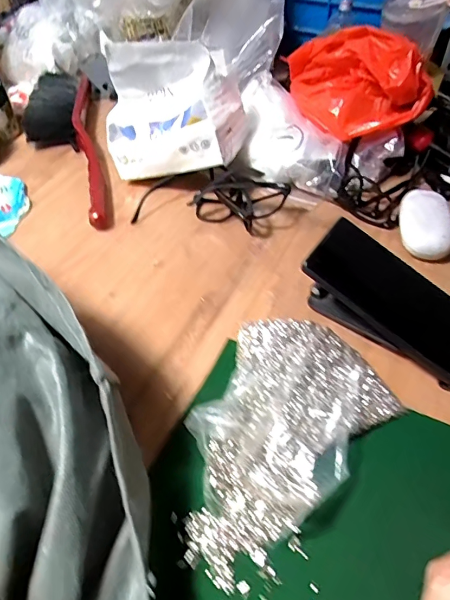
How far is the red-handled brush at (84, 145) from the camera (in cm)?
63.0
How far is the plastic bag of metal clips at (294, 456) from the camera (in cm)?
34.6
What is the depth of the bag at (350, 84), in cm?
52.6
